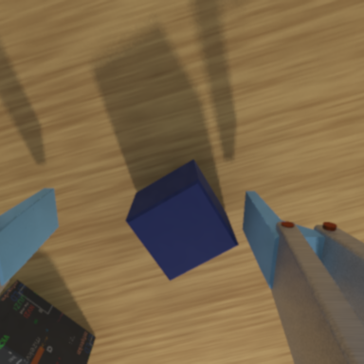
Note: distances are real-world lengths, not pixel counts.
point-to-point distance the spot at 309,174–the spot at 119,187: 10.8 cm
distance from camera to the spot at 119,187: 16.4 cm
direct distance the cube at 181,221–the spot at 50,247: 9.5 cm
